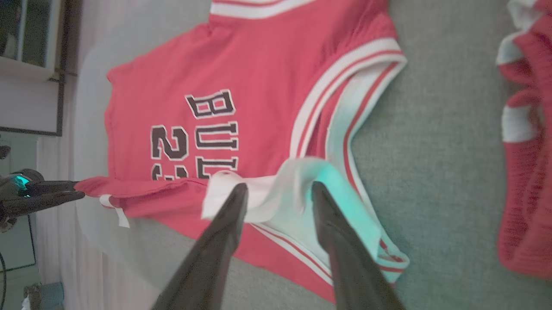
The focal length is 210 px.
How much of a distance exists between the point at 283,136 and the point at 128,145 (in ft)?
0.919

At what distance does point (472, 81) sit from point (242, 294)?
10.09 inches

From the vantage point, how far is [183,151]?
0.249 meters

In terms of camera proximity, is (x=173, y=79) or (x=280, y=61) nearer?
(x=280, y=61)

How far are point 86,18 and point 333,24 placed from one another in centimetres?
225.8

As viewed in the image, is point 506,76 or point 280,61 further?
point 280,61

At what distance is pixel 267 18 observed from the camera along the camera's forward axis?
184 mm

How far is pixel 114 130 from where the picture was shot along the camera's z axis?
358mm

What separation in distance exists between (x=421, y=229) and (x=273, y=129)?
130 mm

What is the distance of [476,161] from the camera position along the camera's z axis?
11.8 cm

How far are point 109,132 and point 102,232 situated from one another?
218mm

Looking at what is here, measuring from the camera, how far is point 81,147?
479 millimetres

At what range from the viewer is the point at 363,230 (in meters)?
0.138

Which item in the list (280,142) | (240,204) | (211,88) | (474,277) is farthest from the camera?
(211,88)

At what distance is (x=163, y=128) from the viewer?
0.893 feet

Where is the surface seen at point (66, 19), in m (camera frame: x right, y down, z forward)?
(-1.826, -1.327, 1.720)

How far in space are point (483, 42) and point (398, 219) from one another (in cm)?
11.5

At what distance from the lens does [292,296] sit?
0.188 metres

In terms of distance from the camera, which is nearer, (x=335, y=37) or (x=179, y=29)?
(x=335, y=37)

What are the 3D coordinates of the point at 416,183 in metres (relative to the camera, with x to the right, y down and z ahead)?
(0.089, 0.007, 0.133)

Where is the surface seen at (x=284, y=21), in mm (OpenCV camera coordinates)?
(7, -126, 175)

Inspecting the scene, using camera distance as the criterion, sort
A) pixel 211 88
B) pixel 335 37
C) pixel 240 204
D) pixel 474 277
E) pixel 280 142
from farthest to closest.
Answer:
pixel 211 88, pixel 280 142, pixel 335 37, pixel 474 277, pixel 240 204

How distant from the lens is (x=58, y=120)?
68.52 inches
